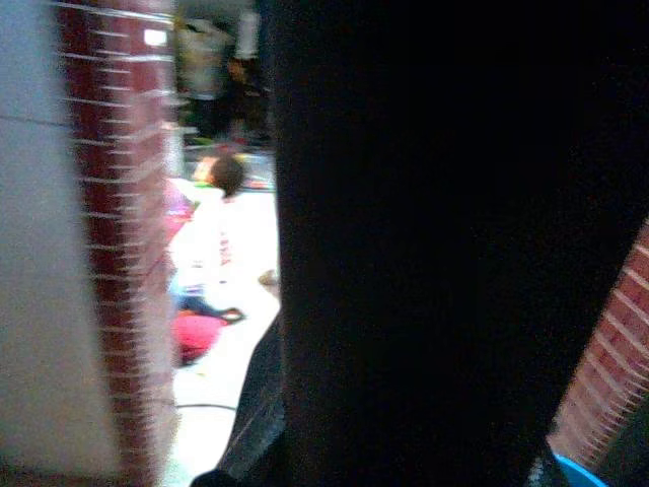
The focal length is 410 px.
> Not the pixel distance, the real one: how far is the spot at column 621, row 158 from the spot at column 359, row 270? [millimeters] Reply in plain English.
Measured point to point, the spot at column 621, row 158 and the spot at column 359, row 270 are 39 millimeters apart.
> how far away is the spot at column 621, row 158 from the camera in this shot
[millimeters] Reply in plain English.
The scene depth at the spot at column 621, row 158 is 56 millimeters.
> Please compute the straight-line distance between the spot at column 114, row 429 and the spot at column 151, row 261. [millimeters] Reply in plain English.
The 3D distance between the spot at column 114, row 429 and the spot at column 151, row 261 comes to 353 millimeters.
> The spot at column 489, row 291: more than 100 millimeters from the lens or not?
no
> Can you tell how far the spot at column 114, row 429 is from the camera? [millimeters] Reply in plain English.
The range from the camera to the spot at column 114, row 429 is 769 millimeters.
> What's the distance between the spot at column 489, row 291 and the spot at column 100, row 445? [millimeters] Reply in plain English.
The estimated distance from the spot at column 100, row 445 to the spot at column 489, row 291 is 958 millimeters.
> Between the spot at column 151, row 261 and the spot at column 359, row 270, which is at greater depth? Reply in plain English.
Of the spot at column 151, row 261 and the spot at column 359, row 270, the one farther from the camera is the spot at column 151, row 261.
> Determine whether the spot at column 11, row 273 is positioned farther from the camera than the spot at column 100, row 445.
no
